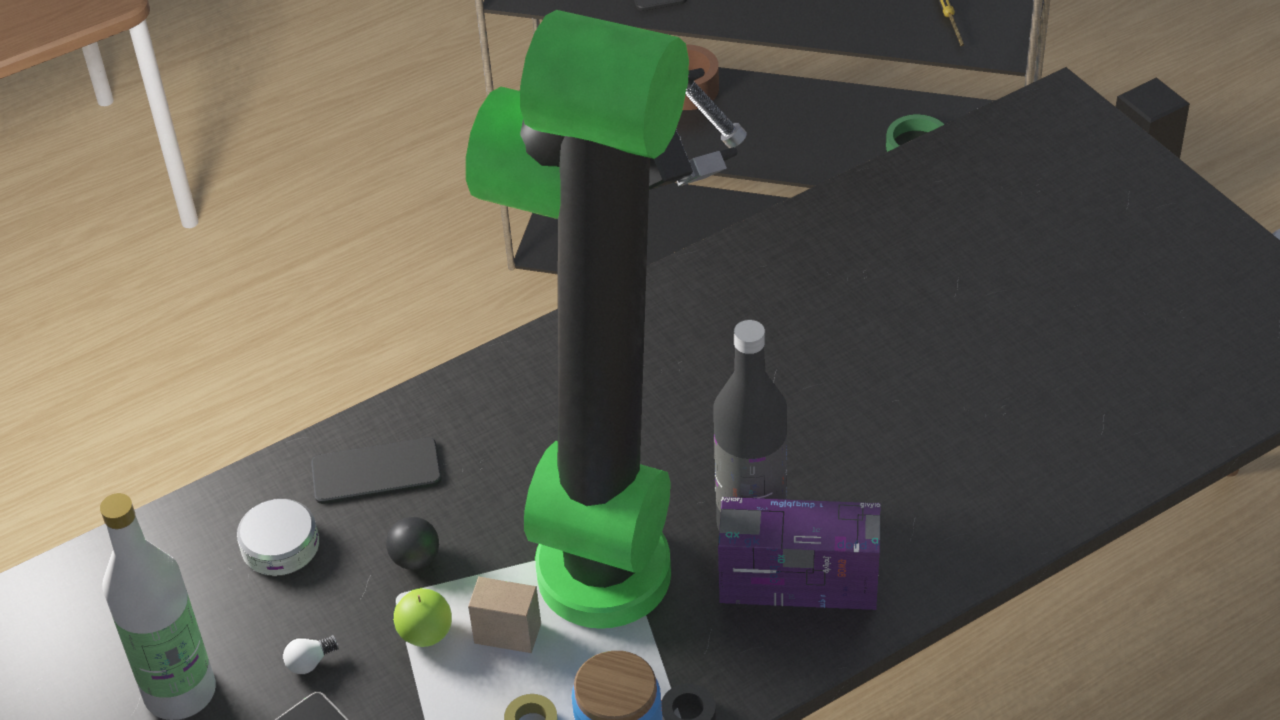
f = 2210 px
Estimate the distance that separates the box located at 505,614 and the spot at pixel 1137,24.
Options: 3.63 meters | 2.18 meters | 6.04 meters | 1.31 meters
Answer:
2.18 meters
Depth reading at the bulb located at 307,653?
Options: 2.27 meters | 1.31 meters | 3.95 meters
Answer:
2.27 meters
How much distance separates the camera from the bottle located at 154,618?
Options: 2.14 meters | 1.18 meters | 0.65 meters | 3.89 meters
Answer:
2.14 meters
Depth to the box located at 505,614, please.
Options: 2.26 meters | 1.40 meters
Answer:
2.26 meters
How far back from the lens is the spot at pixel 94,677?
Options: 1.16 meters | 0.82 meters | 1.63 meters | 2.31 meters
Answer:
2.31 meters
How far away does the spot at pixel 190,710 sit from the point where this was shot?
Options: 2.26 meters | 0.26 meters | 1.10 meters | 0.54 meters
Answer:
2.26 meters
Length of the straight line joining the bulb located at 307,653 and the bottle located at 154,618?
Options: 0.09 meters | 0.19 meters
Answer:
0.19 meters
